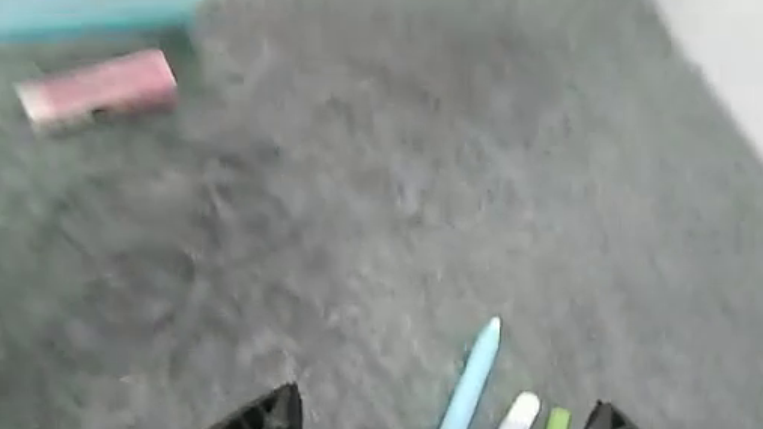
The physical length of the pink eraser at (100, 89) comes to roughly 63 millimetres.
The depth at the pink eraser at (100, 89) is 284 millimetres.
